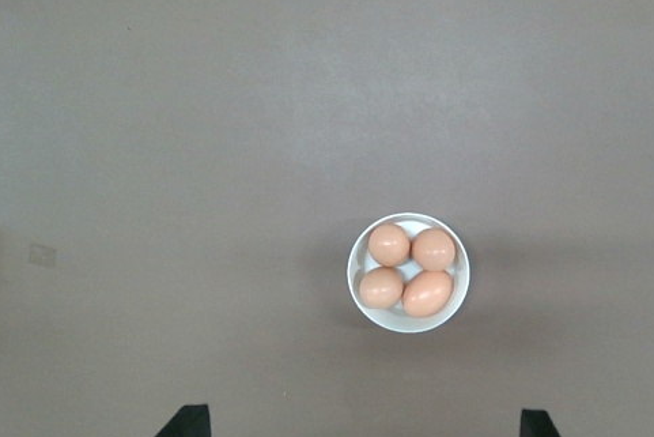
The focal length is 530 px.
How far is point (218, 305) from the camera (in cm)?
57.1
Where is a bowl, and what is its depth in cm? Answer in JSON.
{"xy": [393, 317], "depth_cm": 52.4}
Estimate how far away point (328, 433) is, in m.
0.587
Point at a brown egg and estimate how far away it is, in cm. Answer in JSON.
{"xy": [426, 294], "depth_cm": 51.2}
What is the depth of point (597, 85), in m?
0.531
